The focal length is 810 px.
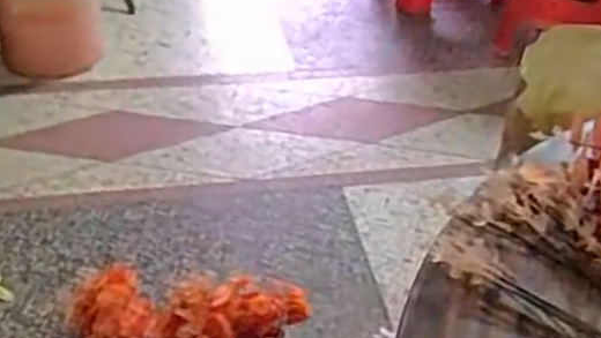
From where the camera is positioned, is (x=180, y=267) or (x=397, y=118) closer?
(x=180, y=267)

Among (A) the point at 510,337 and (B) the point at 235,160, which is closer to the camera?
(A) the point at 510,337

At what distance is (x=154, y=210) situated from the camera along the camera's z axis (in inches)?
68.32

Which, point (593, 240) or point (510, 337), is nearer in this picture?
point (510, 337)

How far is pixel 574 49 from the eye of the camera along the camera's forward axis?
1.01m

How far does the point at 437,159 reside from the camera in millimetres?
1874

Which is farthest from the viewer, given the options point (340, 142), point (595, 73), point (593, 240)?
point (340, 142)

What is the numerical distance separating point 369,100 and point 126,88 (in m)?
0.66

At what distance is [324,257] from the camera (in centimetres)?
160.1

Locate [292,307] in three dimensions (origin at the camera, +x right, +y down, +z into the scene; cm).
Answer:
(-1.3, 24.0, 138.3)

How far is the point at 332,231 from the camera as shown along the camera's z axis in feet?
5.47

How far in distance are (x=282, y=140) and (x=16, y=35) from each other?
763 mm

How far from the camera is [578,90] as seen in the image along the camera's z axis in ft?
3.40

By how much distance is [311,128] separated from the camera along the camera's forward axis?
6.779 feet

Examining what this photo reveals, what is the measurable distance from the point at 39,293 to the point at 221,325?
1.650ft

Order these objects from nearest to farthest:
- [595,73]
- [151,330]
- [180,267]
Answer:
[595,73], [151,330], [180,267]

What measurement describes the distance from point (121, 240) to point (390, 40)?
1151 millimetres

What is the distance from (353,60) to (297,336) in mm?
1196

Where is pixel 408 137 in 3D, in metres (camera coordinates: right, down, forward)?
(0.263, -0.076, 1.957)

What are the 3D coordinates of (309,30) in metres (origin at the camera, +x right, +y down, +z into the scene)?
(0.028, -0.423, 2.494)

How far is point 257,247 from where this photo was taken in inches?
64.20

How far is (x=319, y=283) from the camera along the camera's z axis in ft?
5.02

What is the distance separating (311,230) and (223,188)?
24.8 cm
